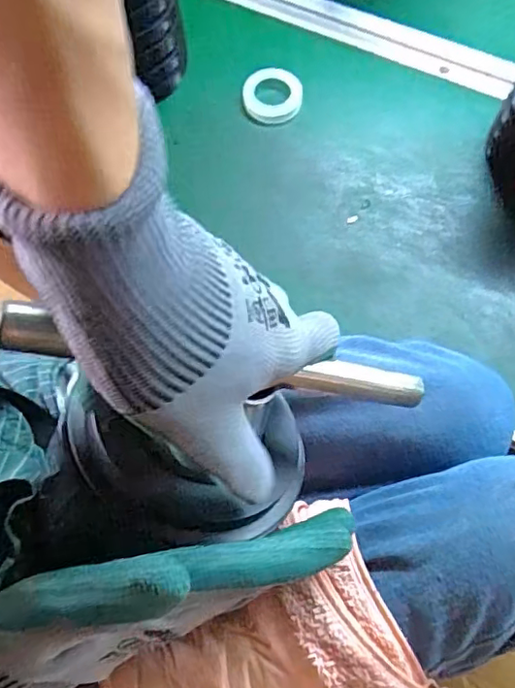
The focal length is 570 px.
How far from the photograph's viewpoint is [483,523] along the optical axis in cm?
29.4

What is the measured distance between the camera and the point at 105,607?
0.647 ft

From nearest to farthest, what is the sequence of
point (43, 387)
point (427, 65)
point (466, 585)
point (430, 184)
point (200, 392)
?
point (200, 392) → point (466, 585) → point (43, 387) → point (430, 184) → point (427, 65)

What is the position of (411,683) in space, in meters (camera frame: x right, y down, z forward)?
(0.085, 0.187, 0.288)

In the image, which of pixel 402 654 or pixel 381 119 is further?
pixel 381 119

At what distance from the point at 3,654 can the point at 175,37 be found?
0.561 meters

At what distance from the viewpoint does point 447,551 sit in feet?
0.952

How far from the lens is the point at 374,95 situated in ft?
2.010

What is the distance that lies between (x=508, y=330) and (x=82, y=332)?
440 mm

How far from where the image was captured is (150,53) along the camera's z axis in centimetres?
59.3

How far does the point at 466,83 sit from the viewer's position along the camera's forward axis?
627 millimetres

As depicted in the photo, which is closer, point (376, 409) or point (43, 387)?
point (376, 409)

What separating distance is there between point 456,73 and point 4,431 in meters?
0.560

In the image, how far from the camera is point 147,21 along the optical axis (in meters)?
0.567

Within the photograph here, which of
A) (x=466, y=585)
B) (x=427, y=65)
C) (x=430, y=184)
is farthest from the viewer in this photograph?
(x=427, y=65)

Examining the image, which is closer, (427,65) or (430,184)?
(430,184)

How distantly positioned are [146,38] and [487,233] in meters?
0.364

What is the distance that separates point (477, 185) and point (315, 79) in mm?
201

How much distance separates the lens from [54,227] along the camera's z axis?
141 millimetres

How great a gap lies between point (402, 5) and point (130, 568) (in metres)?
0.754

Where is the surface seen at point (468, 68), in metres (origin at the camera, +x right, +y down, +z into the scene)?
(0.222, -0.282, 0.625)

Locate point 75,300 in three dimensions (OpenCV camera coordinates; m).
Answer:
(-0.047, -0.010, 0.156)

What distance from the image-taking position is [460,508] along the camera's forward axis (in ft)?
0.999
